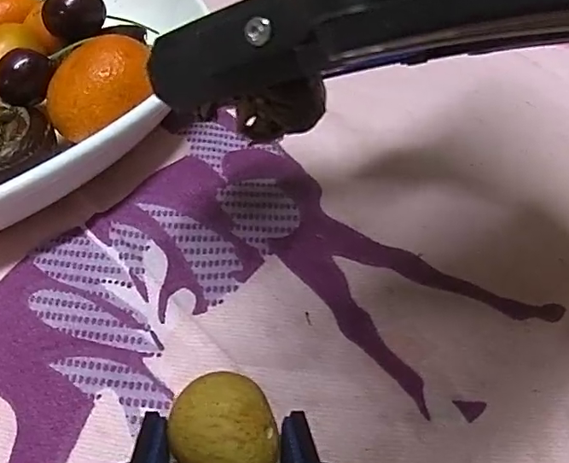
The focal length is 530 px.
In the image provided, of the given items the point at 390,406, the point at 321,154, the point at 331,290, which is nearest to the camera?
the point at 390,406

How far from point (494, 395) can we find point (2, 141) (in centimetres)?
17.7

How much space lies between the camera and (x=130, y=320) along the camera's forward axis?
14.9 centimetres

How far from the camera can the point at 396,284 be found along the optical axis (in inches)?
6.40

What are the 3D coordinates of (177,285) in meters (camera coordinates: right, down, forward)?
(-0.033, 0.016, 0.159)

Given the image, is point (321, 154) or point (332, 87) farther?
point (332, 87)

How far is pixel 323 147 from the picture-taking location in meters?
0.21

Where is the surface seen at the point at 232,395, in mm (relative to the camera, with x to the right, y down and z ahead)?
(-11, 36, 112)

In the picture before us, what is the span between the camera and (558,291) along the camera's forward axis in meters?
0.16

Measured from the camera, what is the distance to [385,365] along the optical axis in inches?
5.59

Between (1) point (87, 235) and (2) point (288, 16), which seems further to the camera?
(1) point (87, 235)

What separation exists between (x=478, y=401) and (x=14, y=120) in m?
0.18

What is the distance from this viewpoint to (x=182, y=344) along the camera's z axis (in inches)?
5.68

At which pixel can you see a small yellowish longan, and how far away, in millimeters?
(223, 432), 106 millimeters

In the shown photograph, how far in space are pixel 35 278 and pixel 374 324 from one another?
0.11 metres

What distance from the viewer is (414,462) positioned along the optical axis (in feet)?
0.40

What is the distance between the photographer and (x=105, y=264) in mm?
162
